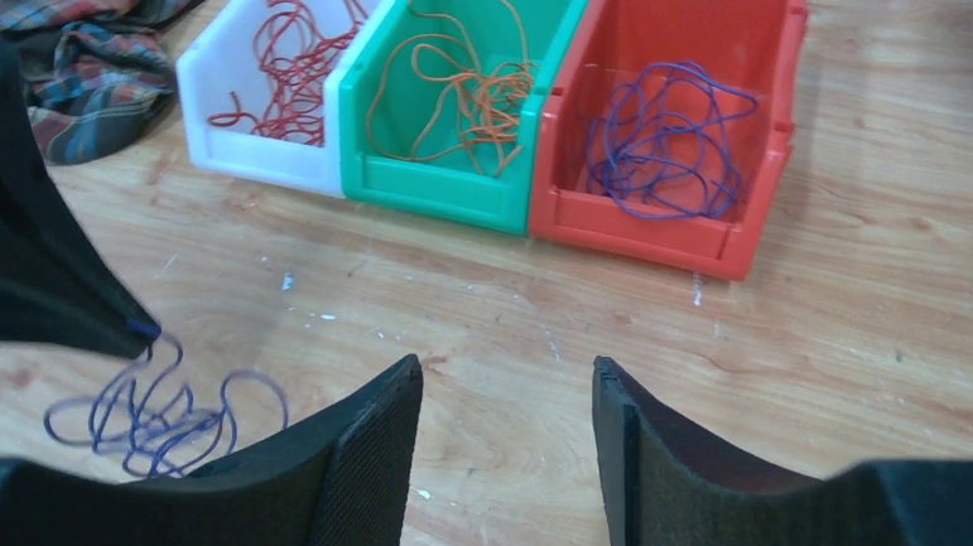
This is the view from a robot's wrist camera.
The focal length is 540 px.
**Question:** To push the red bin at x=737, y=37 off the nearer of the photo's left and right edges, which side of it do I poke, right or left?
**Answer:** left

**Question:** After spinning the image half a turn, is the red bin at x=737, y=37 on the left-hand side?
**Answer:** yes

